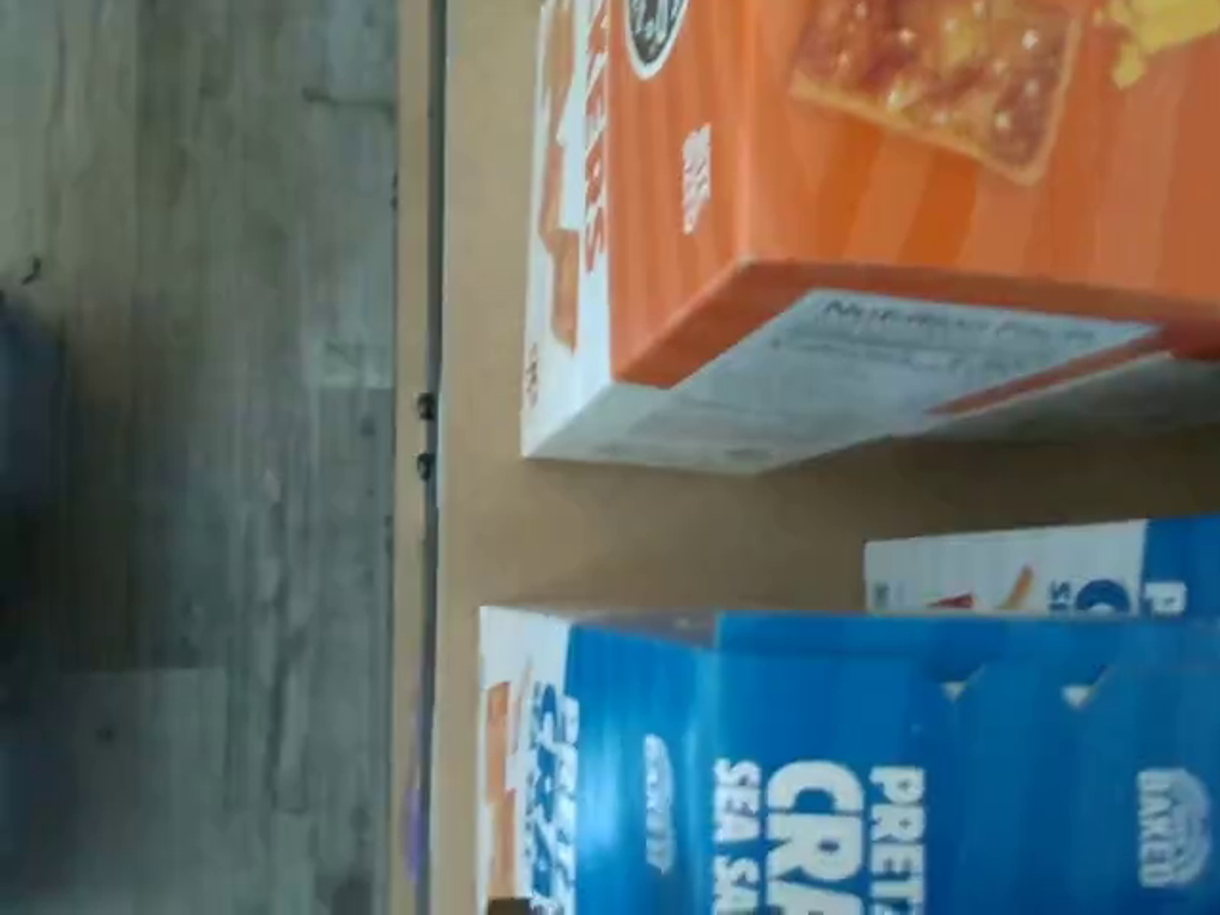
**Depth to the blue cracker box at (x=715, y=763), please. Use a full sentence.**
Relative to the camera, the blue cracker box at (x=715, y=763) sits at a depth of 125 millimetres.

